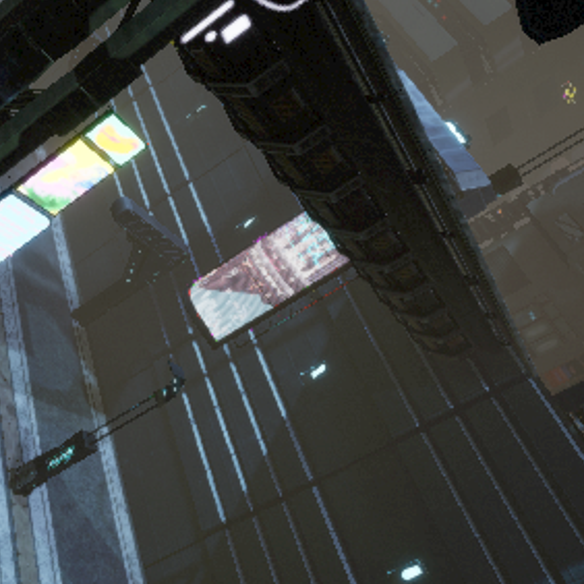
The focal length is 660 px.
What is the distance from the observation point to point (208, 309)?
70.7 ft

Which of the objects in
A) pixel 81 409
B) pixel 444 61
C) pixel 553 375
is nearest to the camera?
pixel 81 409

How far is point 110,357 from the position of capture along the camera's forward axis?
74.7 ft

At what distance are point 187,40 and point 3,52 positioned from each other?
2.19 m

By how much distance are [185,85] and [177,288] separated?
9.36 m

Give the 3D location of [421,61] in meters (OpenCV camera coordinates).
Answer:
(6.90, -12.92, 38.67)

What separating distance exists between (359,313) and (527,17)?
13875mm

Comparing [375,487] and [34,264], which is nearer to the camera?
[375,487]

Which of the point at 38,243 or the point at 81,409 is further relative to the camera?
the point at 38,243

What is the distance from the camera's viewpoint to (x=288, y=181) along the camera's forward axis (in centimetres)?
1070

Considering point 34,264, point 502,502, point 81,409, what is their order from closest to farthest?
point 502,502 → point 81,409 → point 34,264

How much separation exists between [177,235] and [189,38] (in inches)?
622

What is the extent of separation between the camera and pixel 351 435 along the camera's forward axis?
18.2m

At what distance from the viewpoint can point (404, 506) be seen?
666 inches

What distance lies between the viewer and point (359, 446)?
1797 cm

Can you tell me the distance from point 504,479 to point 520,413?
160 centimetres

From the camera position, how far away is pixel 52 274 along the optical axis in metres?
23.6

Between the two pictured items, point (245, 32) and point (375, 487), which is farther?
point (375, 487)

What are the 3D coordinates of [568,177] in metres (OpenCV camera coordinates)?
(11.22, -4.80, 29.80)

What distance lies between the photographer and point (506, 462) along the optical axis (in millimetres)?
16248

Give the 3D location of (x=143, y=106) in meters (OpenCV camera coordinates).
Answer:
(-6.31, -7.75, 27.09)

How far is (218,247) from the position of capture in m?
22.6

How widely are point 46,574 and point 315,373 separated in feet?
29.0
